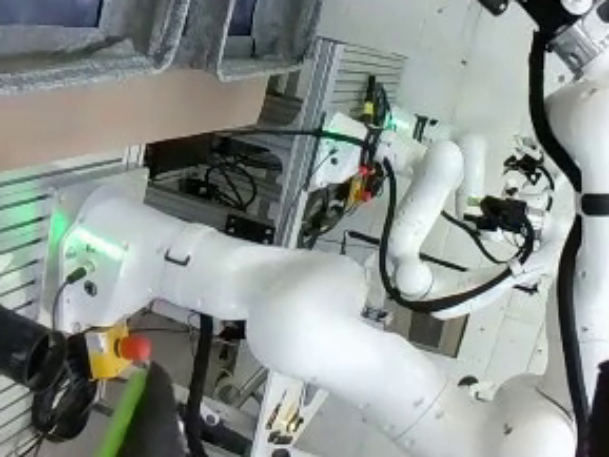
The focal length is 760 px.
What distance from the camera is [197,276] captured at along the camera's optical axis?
3.215 feet

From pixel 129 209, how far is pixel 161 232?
0.07m

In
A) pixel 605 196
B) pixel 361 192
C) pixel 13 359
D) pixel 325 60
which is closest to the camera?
pixel 605 196

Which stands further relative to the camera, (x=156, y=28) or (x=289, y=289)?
(x=289, y=289)

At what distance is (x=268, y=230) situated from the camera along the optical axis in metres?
2.13

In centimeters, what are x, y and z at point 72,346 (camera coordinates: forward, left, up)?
(109.5, 34.4, -17.7)

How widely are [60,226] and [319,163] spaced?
1.17 meters

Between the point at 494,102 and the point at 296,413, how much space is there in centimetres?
187.8

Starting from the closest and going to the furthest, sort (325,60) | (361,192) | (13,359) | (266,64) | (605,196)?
(605,196), (13,359), (266,64), (325,60), (361,192)

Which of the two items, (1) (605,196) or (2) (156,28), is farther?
(1) (605,196)

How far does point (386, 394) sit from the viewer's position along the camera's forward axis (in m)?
0.90

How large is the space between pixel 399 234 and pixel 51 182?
118.3cm

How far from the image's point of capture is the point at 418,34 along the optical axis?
365.3 centimetres

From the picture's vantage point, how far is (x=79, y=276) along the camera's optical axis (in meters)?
1.00

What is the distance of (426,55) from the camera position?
3656 millimetres

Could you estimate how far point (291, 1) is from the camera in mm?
1024

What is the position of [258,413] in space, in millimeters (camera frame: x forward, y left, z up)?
(2232, 140, -551)

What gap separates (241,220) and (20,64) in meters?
1.60

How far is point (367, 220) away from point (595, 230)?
80.39 inches

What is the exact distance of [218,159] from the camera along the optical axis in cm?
264.7

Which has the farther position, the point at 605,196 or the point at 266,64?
the point at 266,64

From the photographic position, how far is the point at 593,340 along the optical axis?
78.6cm

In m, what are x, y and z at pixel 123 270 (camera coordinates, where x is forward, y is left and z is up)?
(0.998, 0.240, -0.057)
